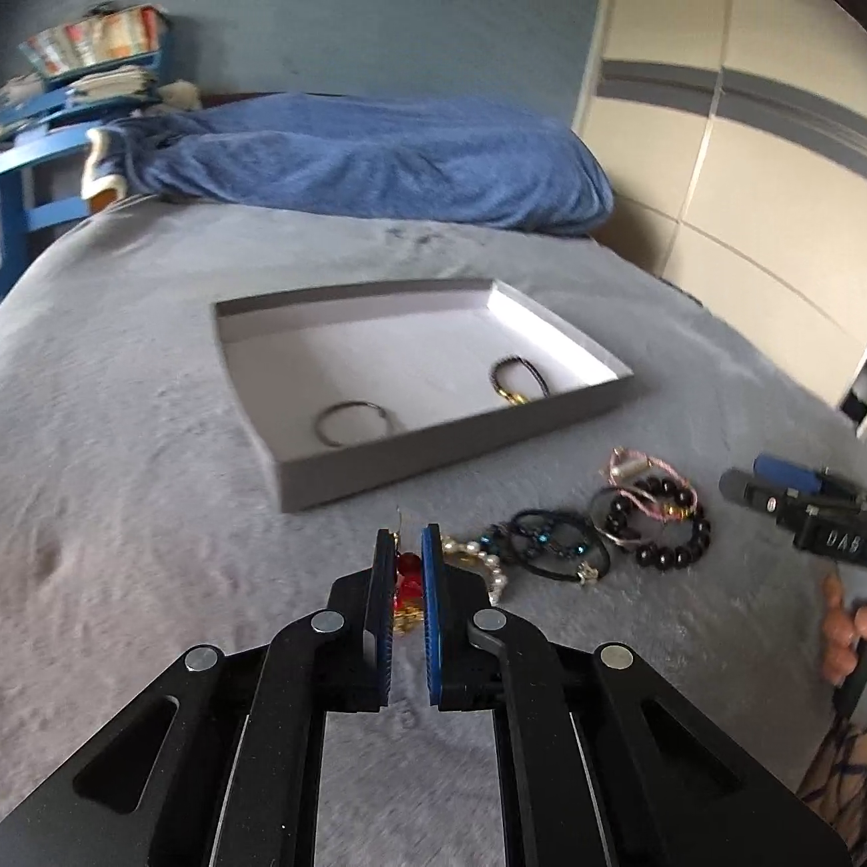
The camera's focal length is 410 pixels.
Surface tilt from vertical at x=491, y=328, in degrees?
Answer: 89
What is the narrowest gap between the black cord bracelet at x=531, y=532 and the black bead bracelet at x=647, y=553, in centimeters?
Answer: 1.0
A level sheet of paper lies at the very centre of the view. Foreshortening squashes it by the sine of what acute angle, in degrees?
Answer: 39
